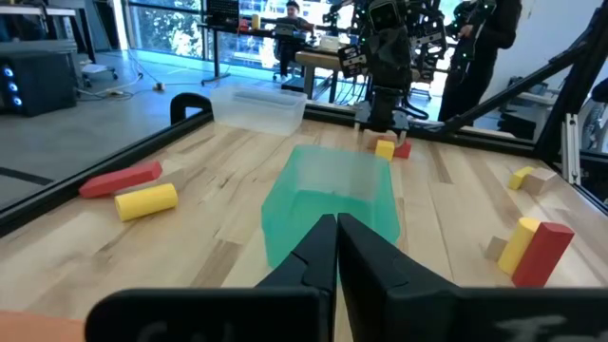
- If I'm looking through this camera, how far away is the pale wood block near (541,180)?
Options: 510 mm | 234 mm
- 510 mm
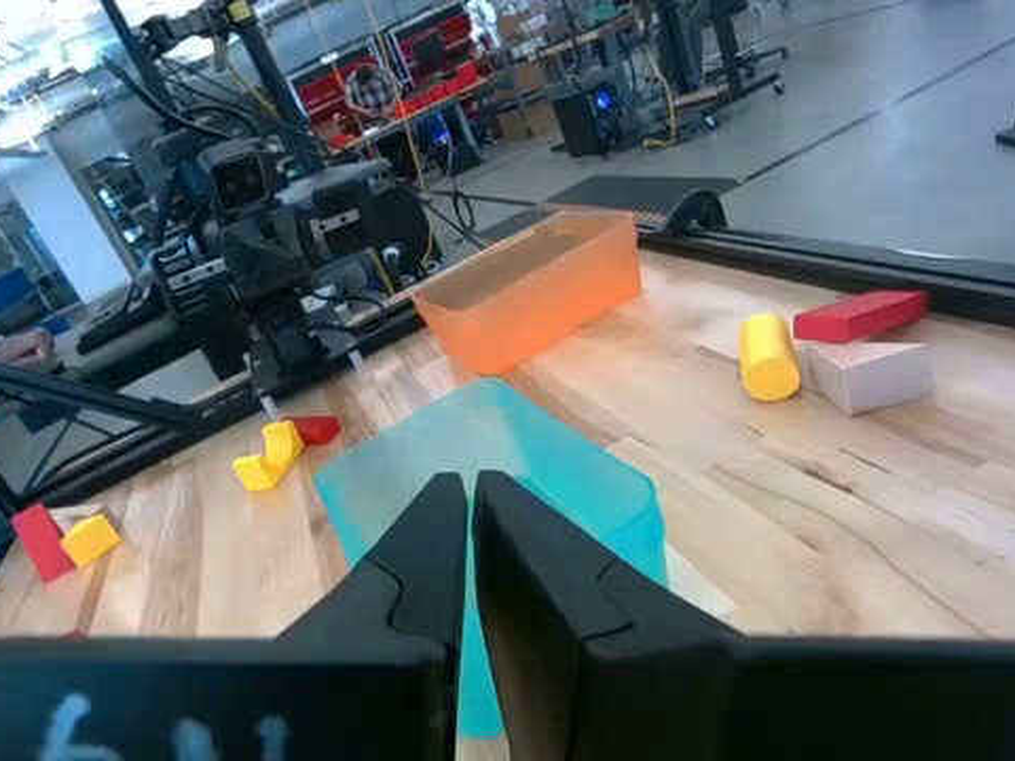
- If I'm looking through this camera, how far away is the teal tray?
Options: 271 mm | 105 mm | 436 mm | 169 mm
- 436 mm
